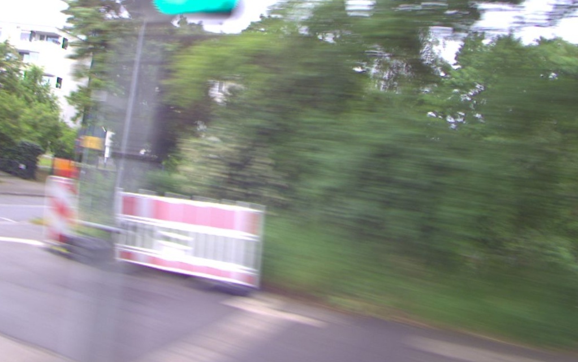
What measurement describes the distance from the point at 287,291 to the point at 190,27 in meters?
4.65

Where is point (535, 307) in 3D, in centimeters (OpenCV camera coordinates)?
(268, 134, 658)

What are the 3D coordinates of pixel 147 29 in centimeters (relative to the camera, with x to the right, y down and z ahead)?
(-80, -83, 310)

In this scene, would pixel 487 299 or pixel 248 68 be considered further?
pixel 248 68

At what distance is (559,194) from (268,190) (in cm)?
479

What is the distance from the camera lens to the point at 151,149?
326 cm

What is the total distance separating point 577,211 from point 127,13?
6.69 m

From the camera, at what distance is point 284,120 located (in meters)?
10.4

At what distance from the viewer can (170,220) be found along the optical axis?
7193 mm

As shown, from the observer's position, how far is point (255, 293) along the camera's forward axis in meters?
6.90

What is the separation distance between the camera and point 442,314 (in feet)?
21.5

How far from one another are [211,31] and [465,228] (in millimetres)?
4294

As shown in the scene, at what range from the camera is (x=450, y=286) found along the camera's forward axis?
6800mm

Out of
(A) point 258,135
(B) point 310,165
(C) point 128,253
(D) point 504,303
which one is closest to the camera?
(C) point 128,253

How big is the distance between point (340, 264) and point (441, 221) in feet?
4.36

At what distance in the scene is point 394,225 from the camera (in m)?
7.65

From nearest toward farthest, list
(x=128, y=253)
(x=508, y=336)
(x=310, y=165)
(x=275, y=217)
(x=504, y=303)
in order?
(x=128, y=253), (x=508, y=336), (x=504, y=303), (x=275, y=217), (x=310, y=165)

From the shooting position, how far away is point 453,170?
7.13 meters

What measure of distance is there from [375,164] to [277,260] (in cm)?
171

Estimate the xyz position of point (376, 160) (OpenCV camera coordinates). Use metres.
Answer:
(1.09, -0.25, 7.38)

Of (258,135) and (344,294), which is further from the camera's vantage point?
(258,135)

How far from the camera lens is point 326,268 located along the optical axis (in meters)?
7.17

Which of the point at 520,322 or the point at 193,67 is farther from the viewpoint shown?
the point at 193,67
